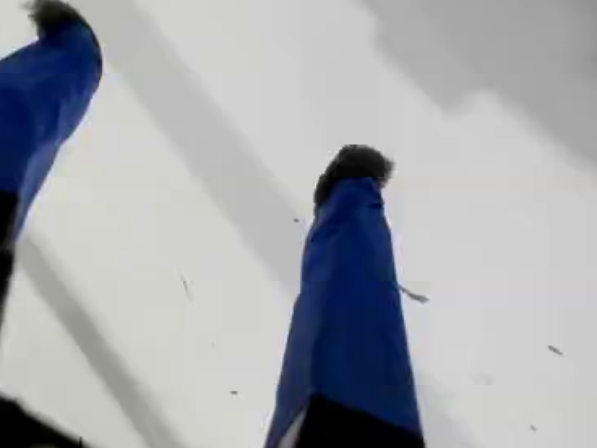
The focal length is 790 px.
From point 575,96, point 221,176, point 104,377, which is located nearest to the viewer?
point 575,96

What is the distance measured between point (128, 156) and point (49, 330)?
15.9 centimetres

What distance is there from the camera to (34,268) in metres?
0.398

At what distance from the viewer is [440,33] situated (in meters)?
0.197

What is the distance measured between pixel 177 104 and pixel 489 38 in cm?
12.0

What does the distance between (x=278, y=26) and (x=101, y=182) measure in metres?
0.126

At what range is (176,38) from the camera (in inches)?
10.13

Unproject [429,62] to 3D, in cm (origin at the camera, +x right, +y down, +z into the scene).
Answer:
(3.3, -4.1, 20.3)

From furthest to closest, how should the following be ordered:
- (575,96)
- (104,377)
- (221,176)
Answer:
(104,377) → (221,176) → (575,96)

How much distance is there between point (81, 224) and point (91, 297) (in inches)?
1.75

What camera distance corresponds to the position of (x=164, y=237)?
0.316m

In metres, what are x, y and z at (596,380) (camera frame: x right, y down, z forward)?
(0.082, 0.043, 0.218)

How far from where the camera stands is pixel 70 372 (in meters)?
0.433

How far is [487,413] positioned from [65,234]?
20.6 cm

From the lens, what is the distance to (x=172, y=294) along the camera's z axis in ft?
1.092

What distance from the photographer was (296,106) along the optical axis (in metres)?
0.239

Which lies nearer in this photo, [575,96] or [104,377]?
[575,96]

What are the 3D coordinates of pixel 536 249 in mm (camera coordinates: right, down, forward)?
(63, 7, 209)

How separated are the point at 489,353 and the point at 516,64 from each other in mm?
91

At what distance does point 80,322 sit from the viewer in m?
0.397

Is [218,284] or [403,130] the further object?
[218,284]

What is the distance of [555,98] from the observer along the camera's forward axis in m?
0.186

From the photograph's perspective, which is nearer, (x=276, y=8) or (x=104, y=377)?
(x=276, y=8)
